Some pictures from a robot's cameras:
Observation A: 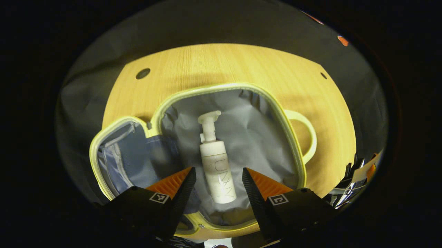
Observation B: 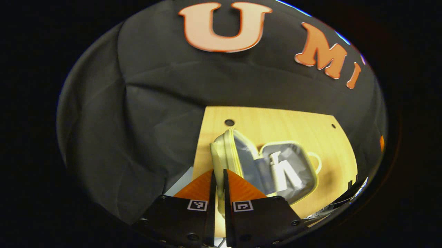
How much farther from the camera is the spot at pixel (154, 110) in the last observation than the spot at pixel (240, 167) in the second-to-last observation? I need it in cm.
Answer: 37.4
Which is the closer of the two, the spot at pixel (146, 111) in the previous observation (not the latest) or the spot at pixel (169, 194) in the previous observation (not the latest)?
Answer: spot at pixel (169, 194) in the previous observation (not the latest)
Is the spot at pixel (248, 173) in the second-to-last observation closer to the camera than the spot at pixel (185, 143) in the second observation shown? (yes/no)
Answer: yes
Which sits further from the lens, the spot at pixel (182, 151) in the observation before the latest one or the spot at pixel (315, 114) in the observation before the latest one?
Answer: spot at pixel (315, 114) in the observation before the latest one
